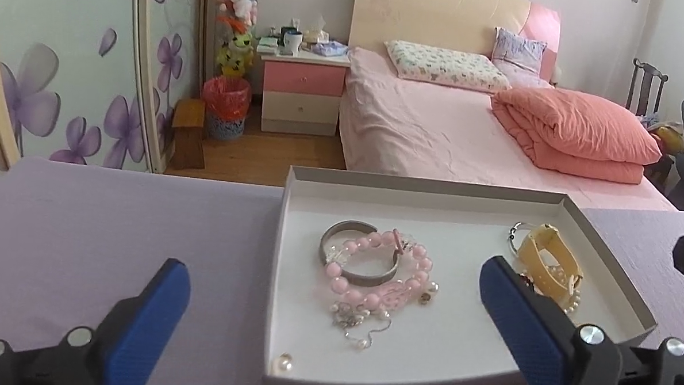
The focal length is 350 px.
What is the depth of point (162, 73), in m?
1.41
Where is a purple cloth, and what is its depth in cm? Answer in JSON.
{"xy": [57, 241], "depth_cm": 23.4}
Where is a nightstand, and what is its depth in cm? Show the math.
Position in the image: (303, 88)
Opposite edges: (300, 134), (306, 50)
Size in the image = sqrt((306 - 300)**2 + (134 - 50)**2) = 84 px
Physical size ~ 47.1 cm
Depth = focal length * physical size / size in the image = 350 * 47.1 / 84 = 196.2 cm
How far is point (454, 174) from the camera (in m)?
1.03
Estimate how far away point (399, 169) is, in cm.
102.9
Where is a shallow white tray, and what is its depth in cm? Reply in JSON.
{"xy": [447, 346], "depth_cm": 21.8}
